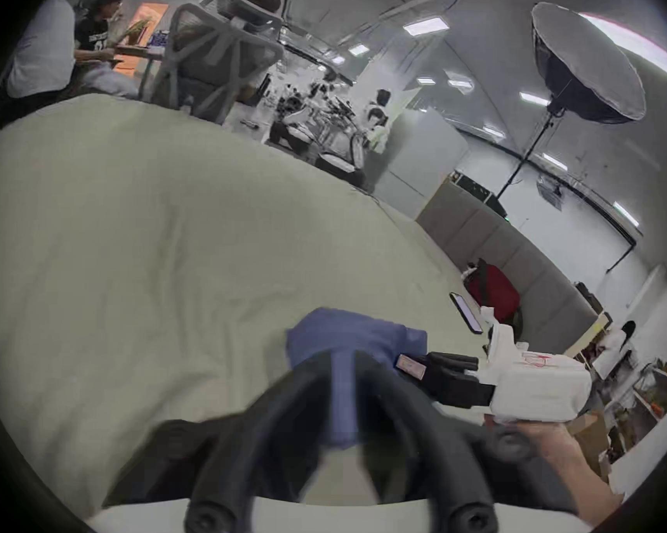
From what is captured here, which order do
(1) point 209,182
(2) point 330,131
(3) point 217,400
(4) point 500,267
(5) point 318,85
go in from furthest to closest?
(2) point 330,131, (5) point 318,85, (4) point 500,267, (1) point 209,182, (3) point 217,400

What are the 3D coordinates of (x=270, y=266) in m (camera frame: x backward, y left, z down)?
(-0.307, 0.089, 0.000)

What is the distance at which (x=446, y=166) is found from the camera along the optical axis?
295.2 centimetres

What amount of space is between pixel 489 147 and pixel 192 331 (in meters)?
8.412

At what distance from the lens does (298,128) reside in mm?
3304

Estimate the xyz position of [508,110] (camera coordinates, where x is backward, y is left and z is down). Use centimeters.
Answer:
(-429.9, -549.5, -492.6)

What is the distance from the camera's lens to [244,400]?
0.514 feet

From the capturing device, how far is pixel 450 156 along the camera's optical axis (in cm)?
284.5

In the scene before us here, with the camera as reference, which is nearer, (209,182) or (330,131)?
(209,182)

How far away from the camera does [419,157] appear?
285.7cm

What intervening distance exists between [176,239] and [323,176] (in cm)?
77.5

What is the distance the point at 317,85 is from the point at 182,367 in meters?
3.787

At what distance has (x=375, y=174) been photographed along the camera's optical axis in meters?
3.220

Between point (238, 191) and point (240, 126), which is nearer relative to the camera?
point (238, 191)

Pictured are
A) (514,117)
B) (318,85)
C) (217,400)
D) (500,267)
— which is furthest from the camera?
(514,117)

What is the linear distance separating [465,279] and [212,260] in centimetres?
92.0

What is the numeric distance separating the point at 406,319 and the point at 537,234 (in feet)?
23.049

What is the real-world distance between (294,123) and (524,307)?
152.20 inches

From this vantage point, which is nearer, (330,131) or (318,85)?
(318,85)

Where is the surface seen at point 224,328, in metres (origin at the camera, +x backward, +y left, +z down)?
(-0.197, 0.108, 0.062)

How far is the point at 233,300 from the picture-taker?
9.04 inches

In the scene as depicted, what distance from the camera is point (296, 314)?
267 mm

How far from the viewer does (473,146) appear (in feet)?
19.151
